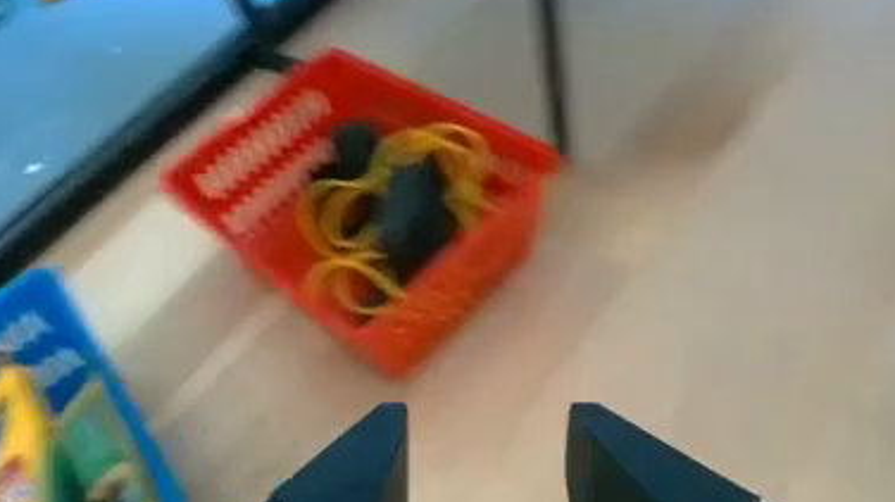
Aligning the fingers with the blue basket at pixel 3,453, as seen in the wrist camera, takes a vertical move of 0.10 m down.
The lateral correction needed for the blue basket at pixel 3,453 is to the left.
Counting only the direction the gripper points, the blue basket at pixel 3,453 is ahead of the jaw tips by 0.17 m.
